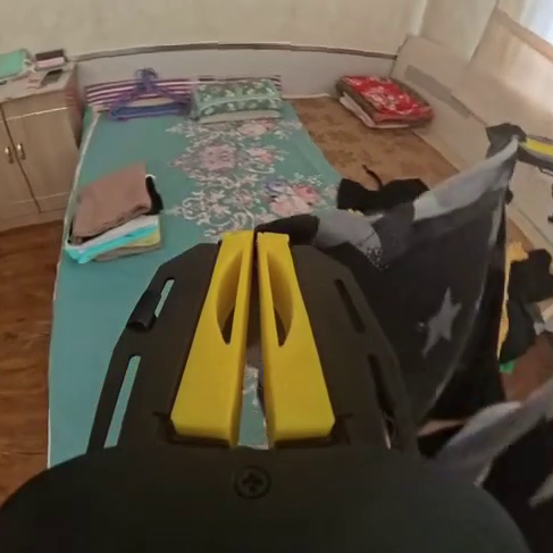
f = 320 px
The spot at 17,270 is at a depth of 1.49 m.
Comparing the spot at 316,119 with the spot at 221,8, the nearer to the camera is the spot at 221,8.
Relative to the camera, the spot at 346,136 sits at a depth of 1.75 m.
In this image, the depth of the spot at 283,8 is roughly 1.51 m.
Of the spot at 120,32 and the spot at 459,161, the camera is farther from the spot at 459,161.
